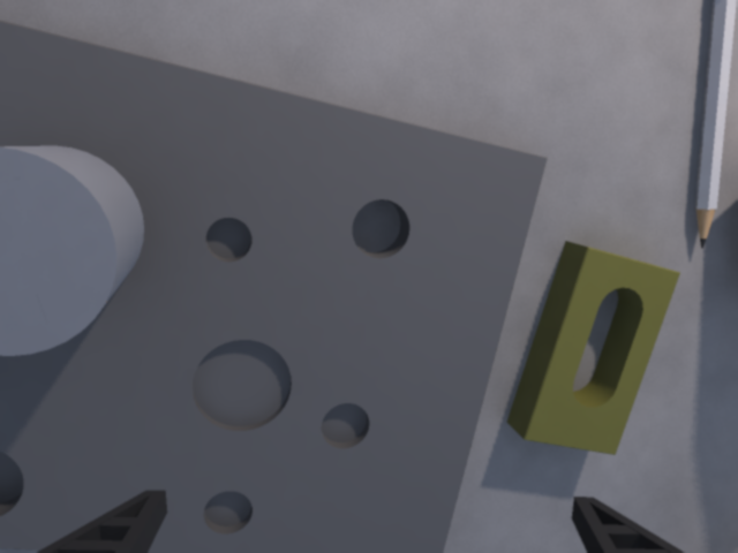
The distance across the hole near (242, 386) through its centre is 3.7 cm.
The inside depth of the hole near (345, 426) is 0.5 cm.
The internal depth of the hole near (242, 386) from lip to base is 0.4 cm.
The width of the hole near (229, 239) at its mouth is 1.6 cm.
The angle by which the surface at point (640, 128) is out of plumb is 90°.
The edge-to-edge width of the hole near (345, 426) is 2.0 cm.
